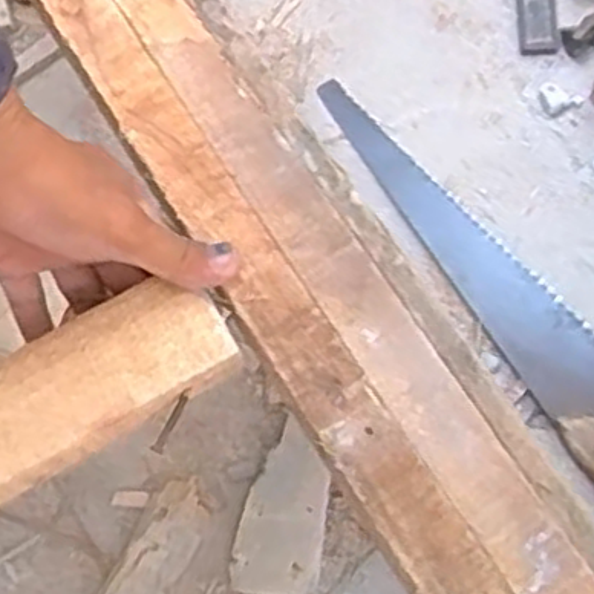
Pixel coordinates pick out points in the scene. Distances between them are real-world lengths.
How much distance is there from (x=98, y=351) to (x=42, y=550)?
271mm

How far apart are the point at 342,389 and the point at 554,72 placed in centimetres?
42.9

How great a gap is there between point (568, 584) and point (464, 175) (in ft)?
1.320

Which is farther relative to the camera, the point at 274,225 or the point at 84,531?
the point at 84,531

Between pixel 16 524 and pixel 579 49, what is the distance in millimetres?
560

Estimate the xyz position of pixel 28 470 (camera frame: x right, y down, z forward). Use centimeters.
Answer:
(-12.7, 8.3, 46.4)

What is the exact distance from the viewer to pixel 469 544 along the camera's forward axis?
42.3 cm

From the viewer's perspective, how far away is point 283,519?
662mm

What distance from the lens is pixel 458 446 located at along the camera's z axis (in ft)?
1.437

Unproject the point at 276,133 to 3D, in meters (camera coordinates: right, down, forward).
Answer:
(-0.011, -0.084, 0.502)

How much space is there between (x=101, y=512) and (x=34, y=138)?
354 mm

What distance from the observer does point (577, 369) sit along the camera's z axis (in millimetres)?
674

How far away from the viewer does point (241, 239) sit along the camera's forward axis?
484mm

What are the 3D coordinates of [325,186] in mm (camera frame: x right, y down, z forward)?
(14, -56, 488)

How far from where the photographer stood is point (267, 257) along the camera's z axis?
479mm

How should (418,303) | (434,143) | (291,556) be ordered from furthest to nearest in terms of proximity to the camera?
(434,143) → (291,556) → (418,303)

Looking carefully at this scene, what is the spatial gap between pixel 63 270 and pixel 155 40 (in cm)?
13.3

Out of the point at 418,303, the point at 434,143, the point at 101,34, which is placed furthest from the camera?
the point at 434,143

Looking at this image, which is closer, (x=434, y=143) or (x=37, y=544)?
(x=37, y=544)

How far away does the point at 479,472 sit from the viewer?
433mm

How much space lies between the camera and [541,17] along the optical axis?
2.555 feet

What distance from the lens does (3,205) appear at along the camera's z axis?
413mm

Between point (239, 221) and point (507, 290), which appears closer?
point (239, 221)
